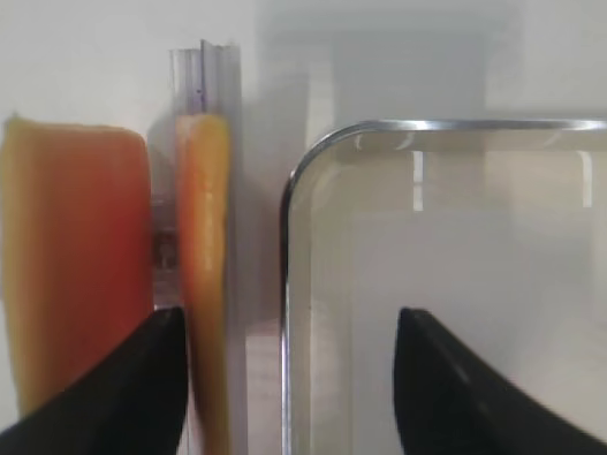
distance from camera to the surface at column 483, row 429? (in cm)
Depth: 7.5 cm.
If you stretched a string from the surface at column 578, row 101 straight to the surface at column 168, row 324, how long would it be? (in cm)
Estimated: 15.5 cm.
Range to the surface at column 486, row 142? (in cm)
I'd say 19.0 cm.
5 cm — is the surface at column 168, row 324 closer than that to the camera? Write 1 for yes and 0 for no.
0
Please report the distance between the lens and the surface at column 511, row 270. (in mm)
205 mm.
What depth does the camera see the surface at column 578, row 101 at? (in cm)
Maybe 19.0 cm.
